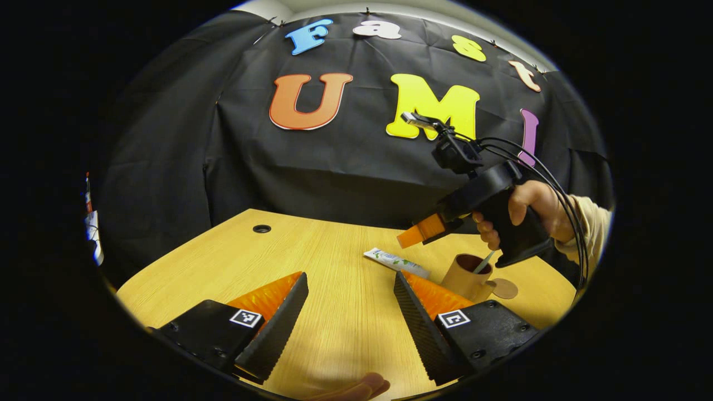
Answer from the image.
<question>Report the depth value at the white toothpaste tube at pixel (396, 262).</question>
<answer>Somewhere near 36.1 cm.</answer>
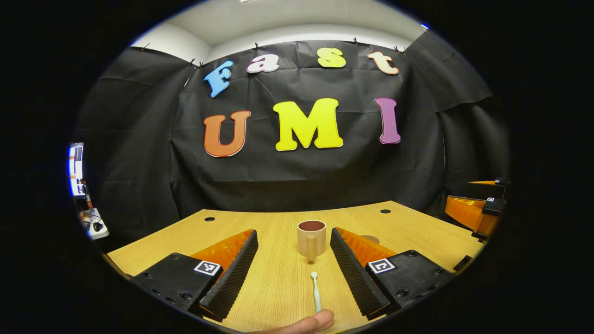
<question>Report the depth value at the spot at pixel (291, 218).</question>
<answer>Somewhere near 59.9 cm.</answer>
